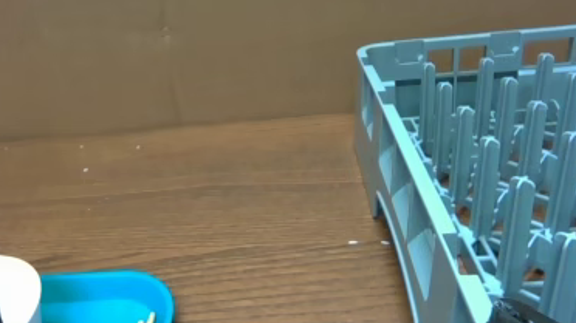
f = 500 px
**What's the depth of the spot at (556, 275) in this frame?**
25.7 centimeters

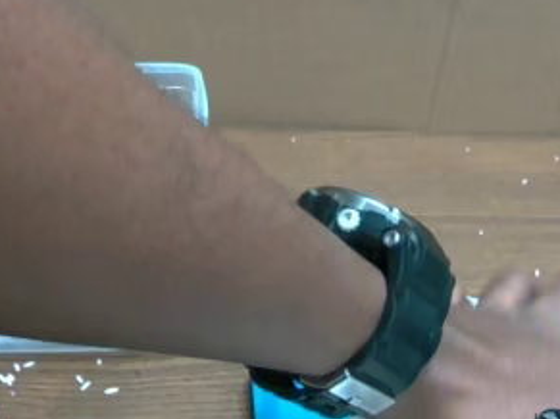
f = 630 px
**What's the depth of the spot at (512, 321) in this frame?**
24.2 centimeters

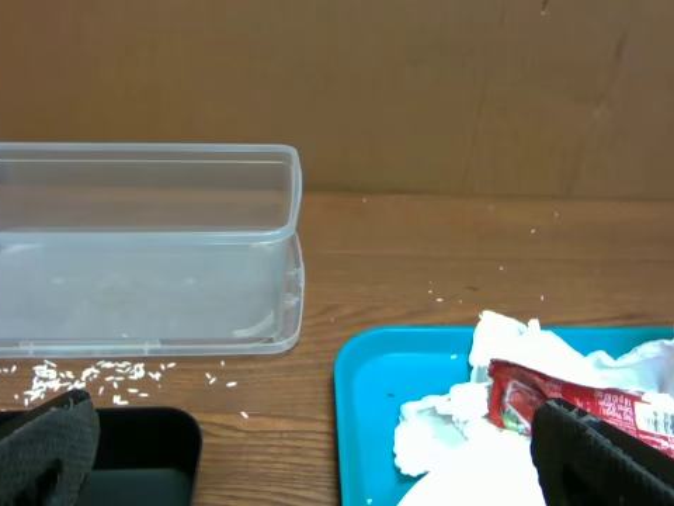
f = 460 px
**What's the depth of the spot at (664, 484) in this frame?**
6.3 centimeters

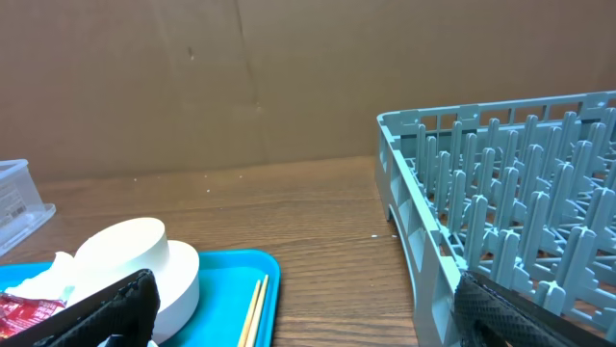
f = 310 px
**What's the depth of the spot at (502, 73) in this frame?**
55.3 centimeters

